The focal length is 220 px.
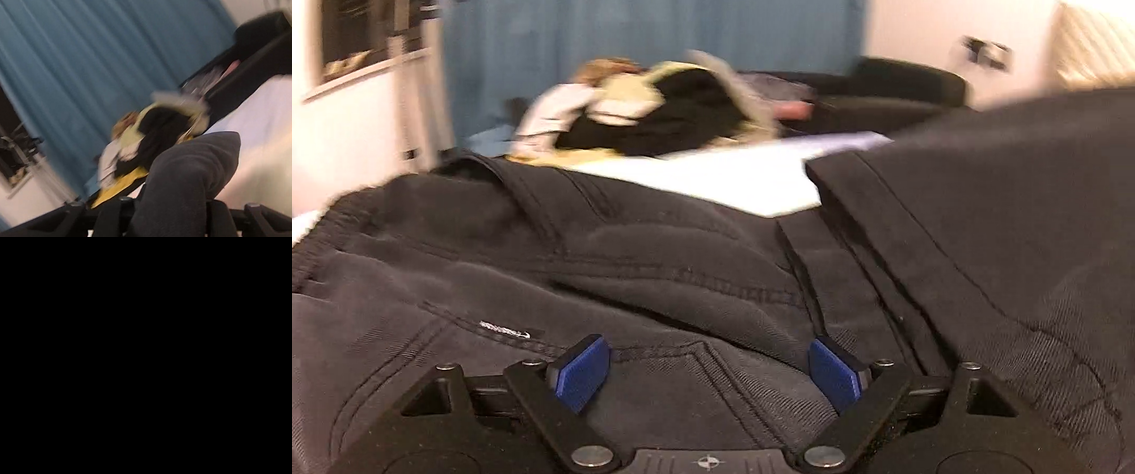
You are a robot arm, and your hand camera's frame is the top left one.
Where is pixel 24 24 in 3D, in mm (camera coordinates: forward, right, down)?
(1386, -922, -719)

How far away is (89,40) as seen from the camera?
1.471m

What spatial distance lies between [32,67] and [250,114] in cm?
148.8

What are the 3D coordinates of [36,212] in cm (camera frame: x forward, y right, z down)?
(166.8, -99.8, 81.0)

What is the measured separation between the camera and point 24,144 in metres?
1.242

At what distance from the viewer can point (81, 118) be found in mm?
1539

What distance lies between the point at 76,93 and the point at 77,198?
2.365ft

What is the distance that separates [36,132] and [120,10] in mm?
1036

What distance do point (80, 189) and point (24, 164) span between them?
1.412 ft

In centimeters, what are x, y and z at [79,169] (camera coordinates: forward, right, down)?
(157.1, -50.5, 36.9)

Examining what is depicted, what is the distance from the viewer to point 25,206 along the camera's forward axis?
1656 mm

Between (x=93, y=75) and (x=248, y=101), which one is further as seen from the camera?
(x=93, y=75)

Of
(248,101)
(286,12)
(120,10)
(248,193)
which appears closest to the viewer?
(248,193)

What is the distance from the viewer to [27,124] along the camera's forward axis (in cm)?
141.9

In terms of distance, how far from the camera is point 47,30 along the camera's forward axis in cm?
141.8

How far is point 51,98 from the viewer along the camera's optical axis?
1.498m

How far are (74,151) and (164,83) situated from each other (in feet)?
2.673

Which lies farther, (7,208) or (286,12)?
(7,208)

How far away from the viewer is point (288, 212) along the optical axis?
0.239 metres

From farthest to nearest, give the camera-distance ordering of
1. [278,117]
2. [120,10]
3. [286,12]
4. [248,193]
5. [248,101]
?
[120,10]
[286,12]
[248,101]
[278,117]
[248,193]

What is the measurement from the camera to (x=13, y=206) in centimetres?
164.9

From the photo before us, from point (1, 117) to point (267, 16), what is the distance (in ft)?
6.913

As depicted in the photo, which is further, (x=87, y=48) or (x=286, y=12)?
(x=87, y=48)
